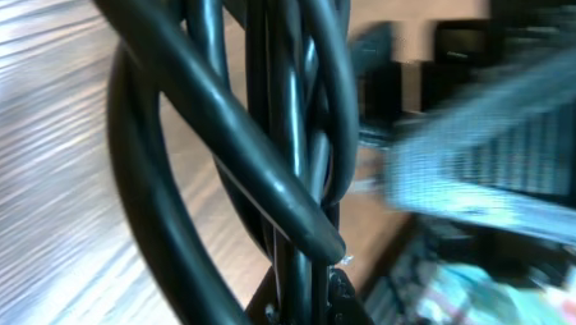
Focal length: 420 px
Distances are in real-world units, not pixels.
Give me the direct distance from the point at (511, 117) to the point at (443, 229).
38.2 centimetres
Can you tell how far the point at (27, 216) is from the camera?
22.2 centimetres
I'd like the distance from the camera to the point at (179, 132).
27.9 centimetres
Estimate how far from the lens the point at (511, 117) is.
9.2 centimetres
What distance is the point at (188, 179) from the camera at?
28.5 centimetres
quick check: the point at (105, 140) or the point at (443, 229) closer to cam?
the point at (105, 140)
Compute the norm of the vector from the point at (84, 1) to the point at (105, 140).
7.9 centimetres
